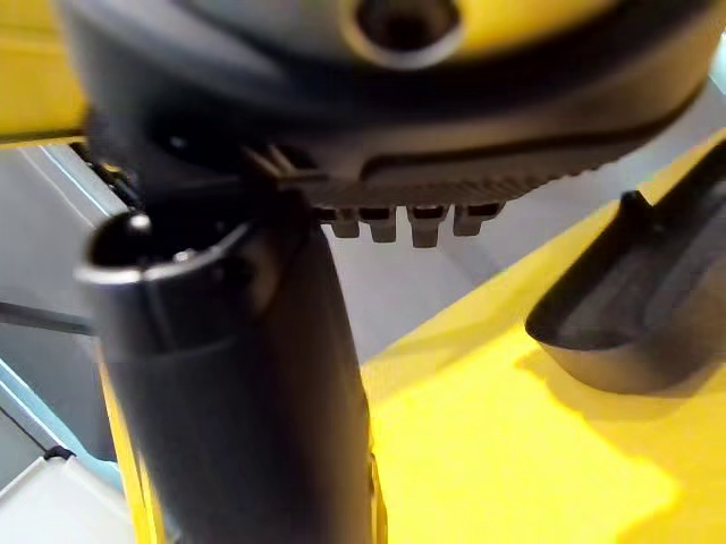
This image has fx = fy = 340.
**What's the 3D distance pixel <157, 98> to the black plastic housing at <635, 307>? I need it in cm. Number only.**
29.6

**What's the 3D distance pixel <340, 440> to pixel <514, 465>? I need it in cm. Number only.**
17.7

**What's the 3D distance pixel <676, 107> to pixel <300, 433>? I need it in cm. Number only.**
8.5

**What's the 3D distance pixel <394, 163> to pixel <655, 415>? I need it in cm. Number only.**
19.3

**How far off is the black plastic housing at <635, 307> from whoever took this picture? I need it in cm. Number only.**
24.3

